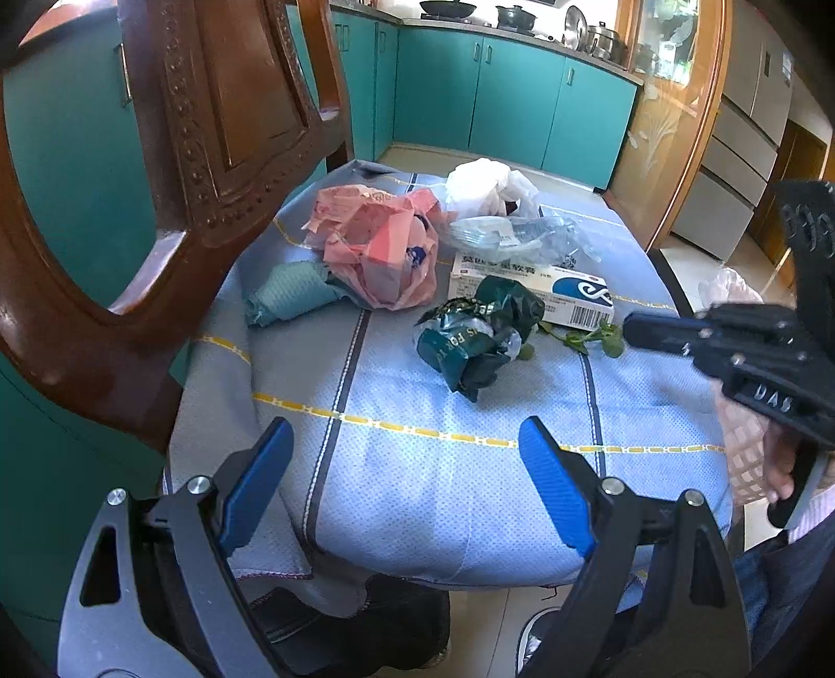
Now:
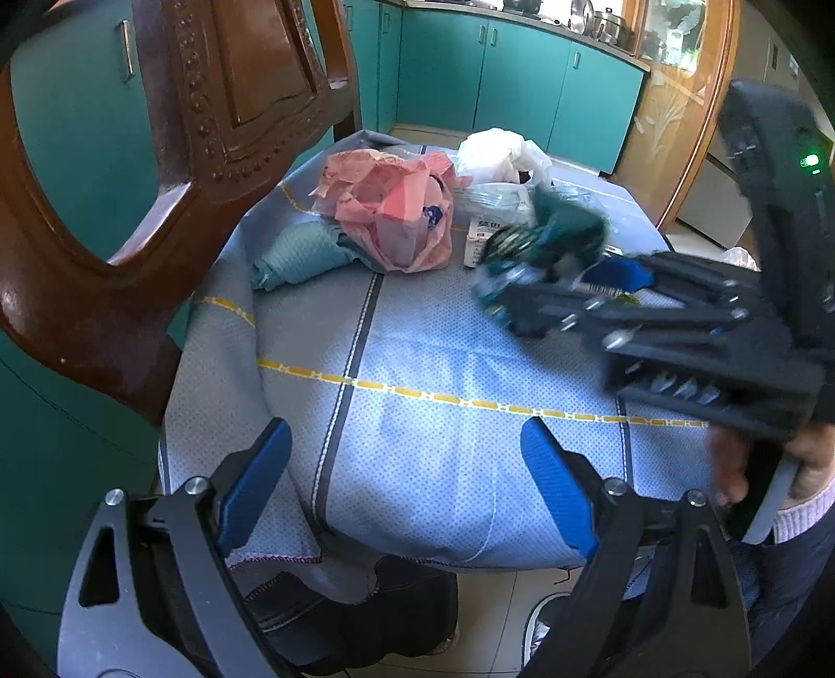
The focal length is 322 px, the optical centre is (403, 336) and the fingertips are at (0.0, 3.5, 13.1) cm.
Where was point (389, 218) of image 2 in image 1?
[374, 261]
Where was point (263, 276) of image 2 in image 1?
[257, 312]
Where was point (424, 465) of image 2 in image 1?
[405, 494]
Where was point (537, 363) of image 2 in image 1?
[515, 397]
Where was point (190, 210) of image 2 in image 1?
[187, 257]
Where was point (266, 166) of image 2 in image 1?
[259, 206]
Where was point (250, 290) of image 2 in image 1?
[246, 326]
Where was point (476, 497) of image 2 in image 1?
[453, 523]
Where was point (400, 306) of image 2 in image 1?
[385, 342]
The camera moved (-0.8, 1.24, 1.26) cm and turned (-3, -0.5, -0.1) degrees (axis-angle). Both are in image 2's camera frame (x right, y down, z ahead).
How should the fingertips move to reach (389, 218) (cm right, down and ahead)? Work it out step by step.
In image 1: (374, 261)
Lens distortion: too large to triangulate
Depth by eye ≈ 17.9 cm
Right of the camera ≈ -0.8 cm
Down from the camera ≈ -6.9 cm
Offset = (right, down, depth) − fingertips = (-0.8, -6.9, 17.9) − (0.0, 3.5, 13.1) = (-0.8, -10.4, 4.8) cm
Would closing now pinch that exact spot? no
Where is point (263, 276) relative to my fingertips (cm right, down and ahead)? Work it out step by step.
In image 1: (257, 312)
Lens distortion: too large to triangulate
Depth by eye ≈ 19.9 cm
Right of the camera ≈ -9.4 cm
Down from the camera ≈ -4.0 cm
Offset = (right, down, depth) − fingertips = (-9.4, -4.0, 19.9) − (0.0, 3.5, 13.1) = (-9.4, -7.5, 6.8) cm
Would closing now pinch that exact spot? no
